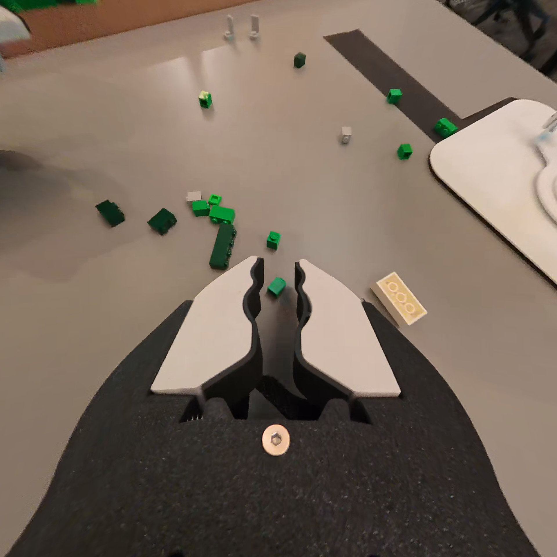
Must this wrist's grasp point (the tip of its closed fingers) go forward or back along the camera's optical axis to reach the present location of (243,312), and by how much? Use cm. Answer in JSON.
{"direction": "back", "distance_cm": 5.5}

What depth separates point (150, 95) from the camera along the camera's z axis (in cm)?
21.7

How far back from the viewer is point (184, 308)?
0.296 ft

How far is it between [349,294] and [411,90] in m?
0.27

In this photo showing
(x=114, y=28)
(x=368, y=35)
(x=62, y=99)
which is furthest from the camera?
(x=368, y=35)

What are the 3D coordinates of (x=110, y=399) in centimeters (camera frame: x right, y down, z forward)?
(-4.3, 3.1, 6.0)

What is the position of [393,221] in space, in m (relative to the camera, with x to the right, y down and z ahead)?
(0.090, -0.044, 0.183)

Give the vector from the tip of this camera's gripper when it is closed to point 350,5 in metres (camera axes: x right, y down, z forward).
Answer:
(0.090, -0.332, 0.149)

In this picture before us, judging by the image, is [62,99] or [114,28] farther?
[114,28]

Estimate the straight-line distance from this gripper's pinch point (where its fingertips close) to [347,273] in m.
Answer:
0.05

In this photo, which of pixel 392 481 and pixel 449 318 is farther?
pixel 449 318

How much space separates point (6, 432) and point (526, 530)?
0.27 m

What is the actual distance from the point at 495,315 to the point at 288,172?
183 mm

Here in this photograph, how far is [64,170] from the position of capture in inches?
7.15

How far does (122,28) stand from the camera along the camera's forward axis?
0.24 meters

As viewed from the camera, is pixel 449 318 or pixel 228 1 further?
pixel 228 1

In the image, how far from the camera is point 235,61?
0.24 meters

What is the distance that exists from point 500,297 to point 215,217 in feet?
0.69

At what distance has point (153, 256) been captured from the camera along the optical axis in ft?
0.53

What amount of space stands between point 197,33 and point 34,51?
0.522ft

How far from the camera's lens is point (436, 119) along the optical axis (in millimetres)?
227

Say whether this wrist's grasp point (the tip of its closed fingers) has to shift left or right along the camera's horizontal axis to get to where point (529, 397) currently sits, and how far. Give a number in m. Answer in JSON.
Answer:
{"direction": "right", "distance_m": 0.153}

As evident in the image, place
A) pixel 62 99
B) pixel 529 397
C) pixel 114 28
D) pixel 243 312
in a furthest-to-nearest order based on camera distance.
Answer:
pixel 114 28 → pixel 62 99 → pixel 529 397 → pixel 243 312

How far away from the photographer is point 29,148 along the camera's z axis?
0.19 metres

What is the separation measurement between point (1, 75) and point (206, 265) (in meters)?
0.28

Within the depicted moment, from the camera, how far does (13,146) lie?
18.7 centimetres

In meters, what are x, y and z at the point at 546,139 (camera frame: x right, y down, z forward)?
(0.243, -0.127, 0.212)
